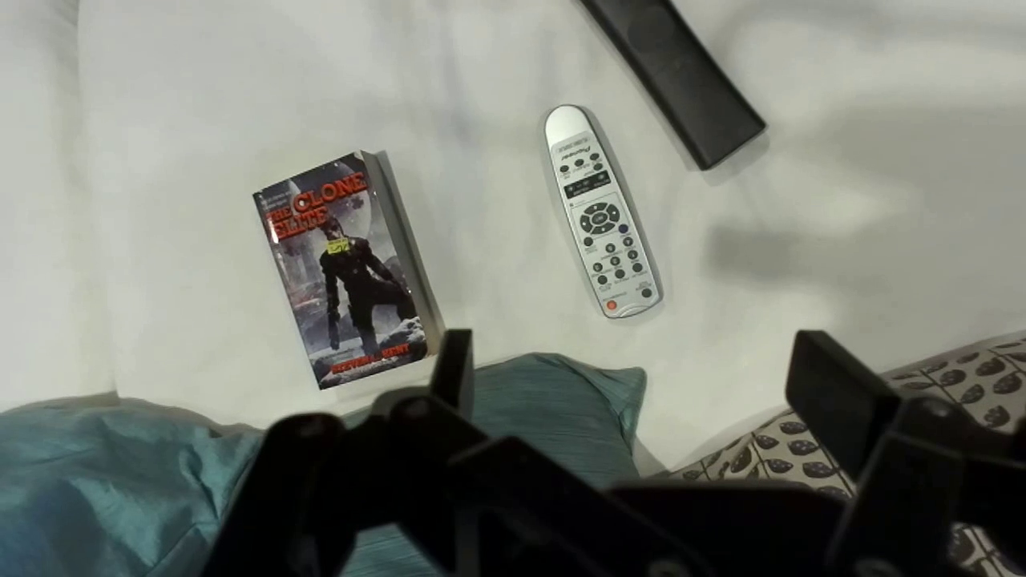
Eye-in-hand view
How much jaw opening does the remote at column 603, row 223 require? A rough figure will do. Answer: Something like 5 cm.
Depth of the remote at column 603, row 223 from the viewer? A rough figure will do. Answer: Roughly 45 cm.
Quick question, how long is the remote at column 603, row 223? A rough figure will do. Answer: Approximately 17 cm.
